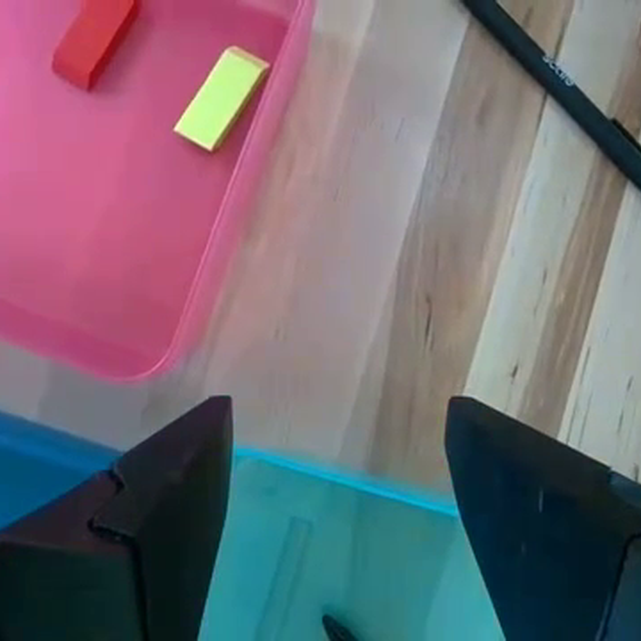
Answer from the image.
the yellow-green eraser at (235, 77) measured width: 2.0 cm
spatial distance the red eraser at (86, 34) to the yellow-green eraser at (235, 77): 7.3 cm
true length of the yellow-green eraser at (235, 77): 4.7 cm
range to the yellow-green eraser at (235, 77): 26.0 cm
